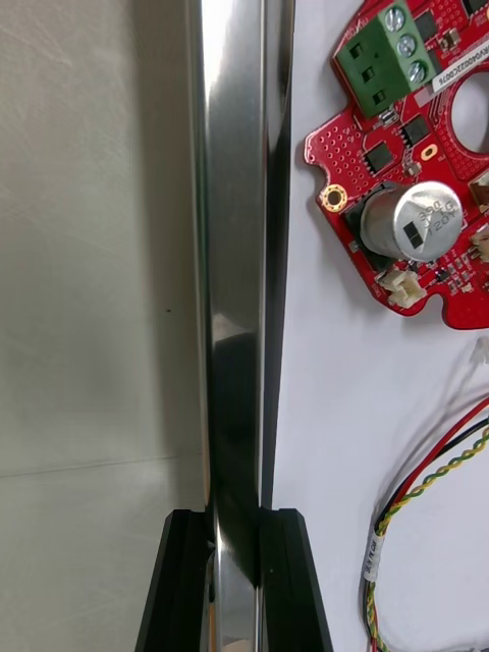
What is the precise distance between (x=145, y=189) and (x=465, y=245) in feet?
0.286

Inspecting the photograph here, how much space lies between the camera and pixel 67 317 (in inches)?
3.67

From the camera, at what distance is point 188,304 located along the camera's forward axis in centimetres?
10.0

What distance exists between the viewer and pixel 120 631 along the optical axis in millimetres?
136

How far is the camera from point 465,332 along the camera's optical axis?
0.134m

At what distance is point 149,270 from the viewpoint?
9.5 centimetres

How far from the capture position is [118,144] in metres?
0.084

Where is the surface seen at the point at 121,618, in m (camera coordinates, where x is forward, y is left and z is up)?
(0.134, 0.038, -0.099)

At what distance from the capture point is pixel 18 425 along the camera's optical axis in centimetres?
9.9

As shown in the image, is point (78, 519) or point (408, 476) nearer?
point (78, 519)

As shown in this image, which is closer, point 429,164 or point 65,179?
point 65,179

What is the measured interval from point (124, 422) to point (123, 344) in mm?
23

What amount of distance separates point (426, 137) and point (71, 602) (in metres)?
0.171

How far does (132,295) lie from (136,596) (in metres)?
0.104

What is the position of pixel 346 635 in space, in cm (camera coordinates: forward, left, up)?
(17.8, -5.0, -13.9)

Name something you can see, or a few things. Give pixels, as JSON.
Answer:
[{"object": "metal tray", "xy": [237, 254]}, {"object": "round red circuit board", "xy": [409, 194]}]

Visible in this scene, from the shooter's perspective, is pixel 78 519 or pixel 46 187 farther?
pixel 78 519

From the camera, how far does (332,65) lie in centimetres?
9.5
